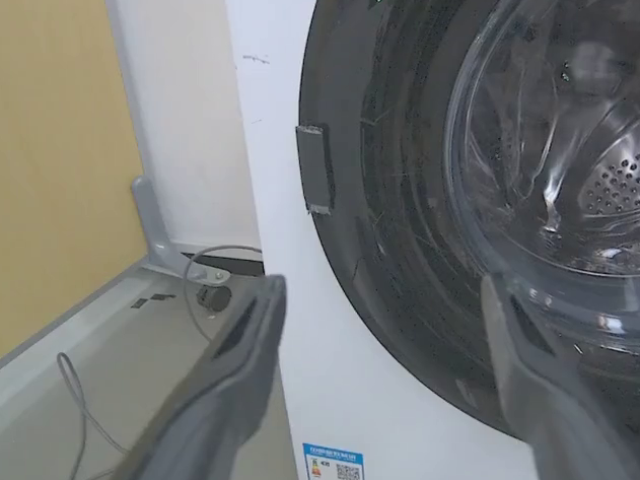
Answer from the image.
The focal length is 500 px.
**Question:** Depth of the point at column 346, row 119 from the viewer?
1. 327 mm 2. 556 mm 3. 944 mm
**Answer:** 1

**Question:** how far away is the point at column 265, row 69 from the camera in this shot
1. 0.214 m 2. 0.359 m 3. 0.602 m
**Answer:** 2

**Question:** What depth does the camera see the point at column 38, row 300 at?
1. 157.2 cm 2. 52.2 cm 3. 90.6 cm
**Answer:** 3

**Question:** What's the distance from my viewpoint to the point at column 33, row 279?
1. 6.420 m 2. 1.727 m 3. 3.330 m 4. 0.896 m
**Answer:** 4

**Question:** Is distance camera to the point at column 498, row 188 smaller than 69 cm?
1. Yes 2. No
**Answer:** 1

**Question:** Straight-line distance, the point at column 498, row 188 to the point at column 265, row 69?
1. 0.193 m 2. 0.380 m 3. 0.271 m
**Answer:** 1

